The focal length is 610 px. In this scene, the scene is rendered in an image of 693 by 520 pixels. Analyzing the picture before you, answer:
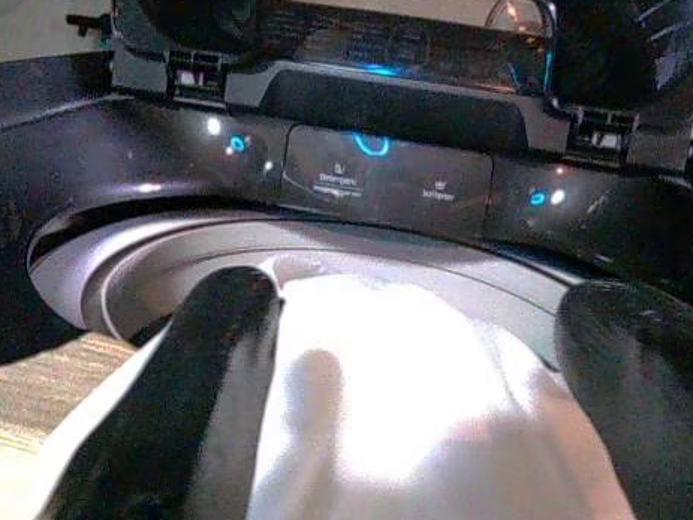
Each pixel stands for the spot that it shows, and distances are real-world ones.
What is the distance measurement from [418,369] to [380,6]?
39.5cm

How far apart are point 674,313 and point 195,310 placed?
6.6cm

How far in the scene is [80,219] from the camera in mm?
447

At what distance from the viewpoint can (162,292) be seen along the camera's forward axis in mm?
504

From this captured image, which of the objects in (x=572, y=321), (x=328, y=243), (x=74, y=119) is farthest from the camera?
(x=328, y=243)

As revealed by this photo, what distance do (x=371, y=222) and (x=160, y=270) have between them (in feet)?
0.609

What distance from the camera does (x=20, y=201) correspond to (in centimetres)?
38.3

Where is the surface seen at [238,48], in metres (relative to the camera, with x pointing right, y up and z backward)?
(-0.087, 0.171, -0.491)

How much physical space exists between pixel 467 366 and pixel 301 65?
403mm

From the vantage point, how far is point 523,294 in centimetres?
55.4

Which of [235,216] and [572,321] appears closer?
[572,321]

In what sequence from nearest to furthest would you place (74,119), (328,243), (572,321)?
(572,321)
(74,119)
(328,243)

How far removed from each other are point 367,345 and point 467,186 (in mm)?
389

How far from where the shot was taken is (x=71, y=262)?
16.44 inches

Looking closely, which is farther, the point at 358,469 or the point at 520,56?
the point at 520,56

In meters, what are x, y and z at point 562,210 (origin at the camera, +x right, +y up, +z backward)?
(0.180, 0.041, -0.494)

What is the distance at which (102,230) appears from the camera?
1.535 ft

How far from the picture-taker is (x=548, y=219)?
0.498 metres

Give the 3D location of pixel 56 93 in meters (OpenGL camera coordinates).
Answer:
(-0.209, 0.120, -0.443)

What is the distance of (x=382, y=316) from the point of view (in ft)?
0.507

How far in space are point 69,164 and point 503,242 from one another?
0.351 metres

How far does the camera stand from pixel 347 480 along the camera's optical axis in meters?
0.117

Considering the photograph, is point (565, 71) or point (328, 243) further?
point (328, 243)
